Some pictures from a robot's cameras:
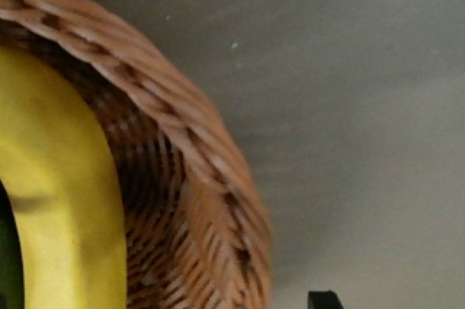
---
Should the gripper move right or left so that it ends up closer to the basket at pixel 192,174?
Right

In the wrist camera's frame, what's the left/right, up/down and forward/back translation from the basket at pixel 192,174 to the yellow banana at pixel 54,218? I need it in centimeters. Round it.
Left: 5 cm, down: 2 cm, forward: 2 cm

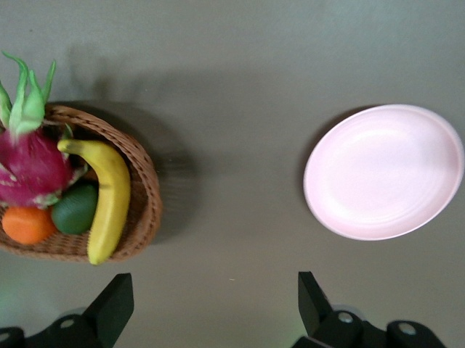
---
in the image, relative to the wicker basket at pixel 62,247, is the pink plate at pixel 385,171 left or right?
Right

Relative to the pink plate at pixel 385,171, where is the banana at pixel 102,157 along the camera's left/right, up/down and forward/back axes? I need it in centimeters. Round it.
Left: 38 cm, up: 2 cm, back: 2 cm

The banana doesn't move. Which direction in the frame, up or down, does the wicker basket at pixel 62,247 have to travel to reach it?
Up

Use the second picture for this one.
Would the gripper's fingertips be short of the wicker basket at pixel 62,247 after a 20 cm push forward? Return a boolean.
True

